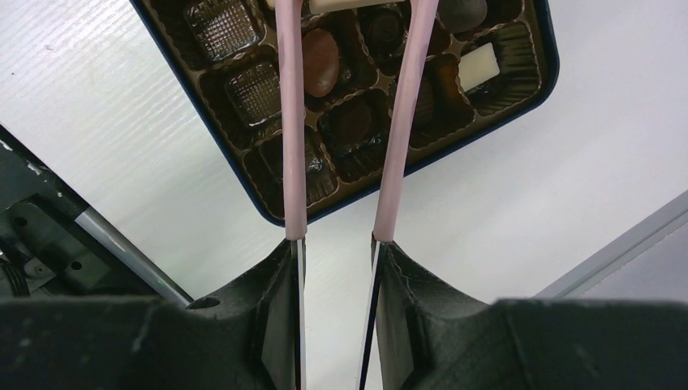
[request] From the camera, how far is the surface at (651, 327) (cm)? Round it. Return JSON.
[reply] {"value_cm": 3}
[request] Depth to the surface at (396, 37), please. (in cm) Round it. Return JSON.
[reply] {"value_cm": 18}
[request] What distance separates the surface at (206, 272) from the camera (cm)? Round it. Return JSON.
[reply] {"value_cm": 25}
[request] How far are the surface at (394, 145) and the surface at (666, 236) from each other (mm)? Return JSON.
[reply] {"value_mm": 376}
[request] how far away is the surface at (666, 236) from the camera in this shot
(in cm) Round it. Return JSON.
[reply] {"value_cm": 34}
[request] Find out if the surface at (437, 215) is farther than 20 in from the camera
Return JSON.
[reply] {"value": false}
